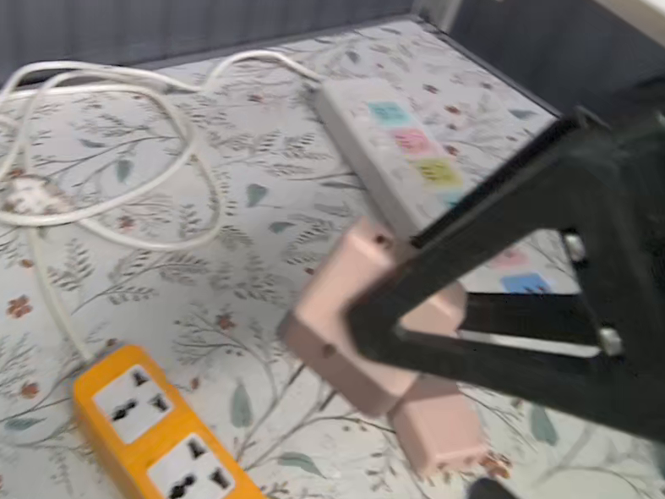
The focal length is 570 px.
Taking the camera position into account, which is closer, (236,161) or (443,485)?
(443,485)

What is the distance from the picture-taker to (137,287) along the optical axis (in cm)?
39.6

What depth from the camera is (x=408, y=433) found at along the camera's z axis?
0.373 m

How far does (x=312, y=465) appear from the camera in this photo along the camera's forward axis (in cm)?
35.6

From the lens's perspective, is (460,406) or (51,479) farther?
(460,406)

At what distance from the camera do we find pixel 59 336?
353mm

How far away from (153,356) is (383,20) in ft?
1.993

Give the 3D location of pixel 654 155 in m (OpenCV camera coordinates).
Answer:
(0.062, -0.019, 0.136)

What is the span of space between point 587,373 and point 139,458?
221 mm

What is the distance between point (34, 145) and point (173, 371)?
246 millimetres

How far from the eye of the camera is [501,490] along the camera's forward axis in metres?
0.101

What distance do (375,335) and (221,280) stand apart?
0.861 feet

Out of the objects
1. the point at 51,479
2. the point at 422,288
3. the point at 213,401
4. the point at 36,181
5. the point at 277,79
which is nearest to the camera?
the point at 422,288

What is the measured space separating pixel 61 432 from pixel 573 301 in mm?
268

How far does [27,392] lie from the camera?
32.2 cm

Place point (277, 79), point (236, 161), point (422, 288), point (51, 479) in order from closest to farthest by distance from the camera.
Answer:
point (422, 288), point (51, 479), point (236, 161), point (277, 79)

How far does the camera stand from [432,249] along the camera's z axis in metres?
0.166

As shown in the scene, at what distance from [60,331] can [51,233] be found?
0.286 ft

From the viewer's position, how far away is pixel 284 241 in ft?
1.537

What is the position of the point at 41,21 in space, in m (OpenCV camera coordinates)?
(-0.291, -0.215, 0.507)

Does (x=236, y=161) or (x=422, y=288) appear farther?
(x=236, y=161)

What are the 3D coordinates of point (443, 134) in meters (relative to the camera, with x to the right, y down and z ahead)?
(0.106, -0.113, 0.632)

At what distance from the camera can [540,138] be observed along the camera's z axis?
0.645ft
